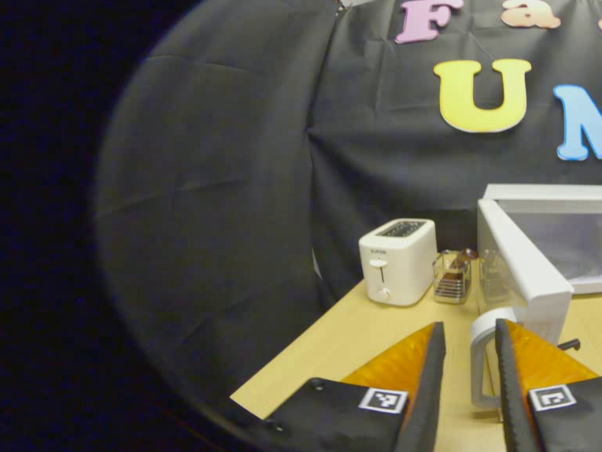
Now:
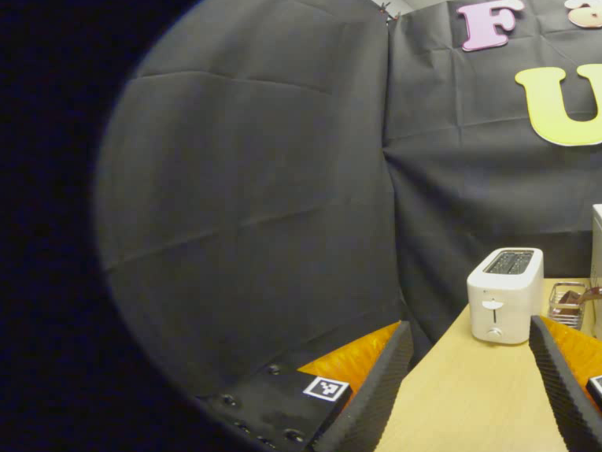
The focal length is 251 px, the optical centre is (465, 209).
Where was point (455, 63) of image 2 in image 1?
[384, 53]
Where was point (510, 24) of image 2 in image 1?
[444, 20]
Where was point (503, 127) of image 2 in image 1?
[415, 113]
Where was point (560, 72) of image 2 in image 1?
[476, 66]
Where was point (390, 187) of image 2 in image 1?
[309, 162]
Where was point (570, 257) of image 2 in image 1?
[464, 231]
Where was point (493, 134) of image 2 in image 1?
[404, 118]
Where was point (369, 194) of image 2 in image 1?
[289, 170]
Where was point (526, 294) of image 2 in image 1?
[408, 254]
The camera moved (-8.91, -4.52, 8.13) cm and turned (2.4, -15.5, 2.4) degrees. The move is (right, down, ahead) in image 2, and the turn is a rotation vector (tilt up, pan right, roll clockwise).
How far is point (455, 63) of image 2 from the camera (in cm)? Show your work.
In image 1: (384, 53)
Lens distortion: too large to triangulate
Depth by eye ~ 80.3 cm
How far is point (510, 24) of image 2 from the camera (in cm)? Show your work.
In image 1: (444, 20)
Lens distortion: too large to triangulate
Depth by eye ~ 74.0 cm
